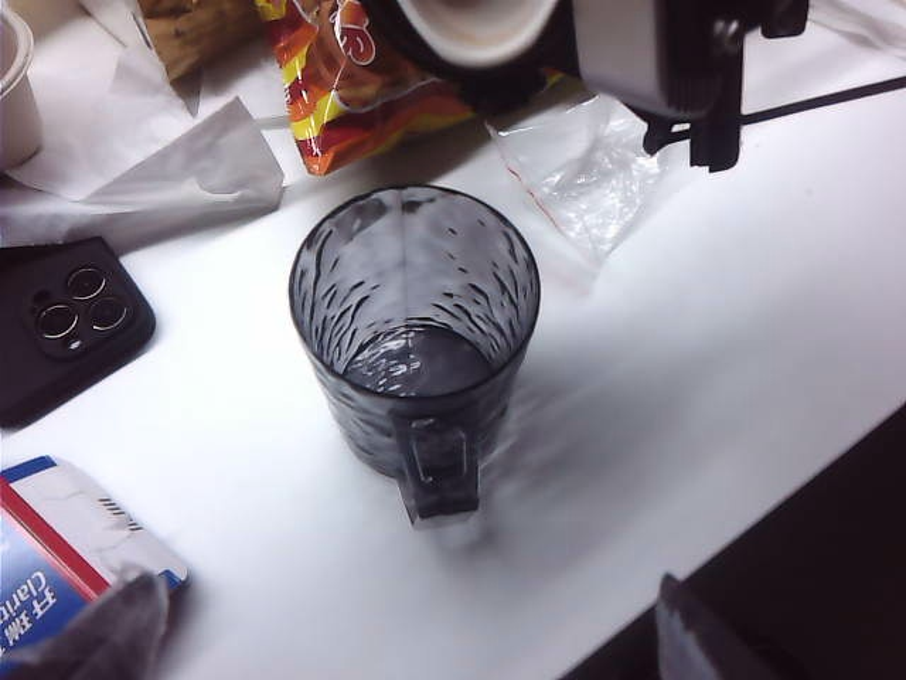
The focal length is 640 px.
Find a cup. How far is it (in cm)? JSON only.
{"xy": [414, 319], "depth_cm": 28.0}
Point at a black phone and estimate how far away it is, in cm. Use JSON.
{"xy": [64, 326], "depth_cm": 27.5}
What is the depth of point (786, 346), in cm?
30.2
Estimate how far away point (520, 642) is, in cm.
24.0
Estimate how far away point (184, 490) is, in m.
0.26
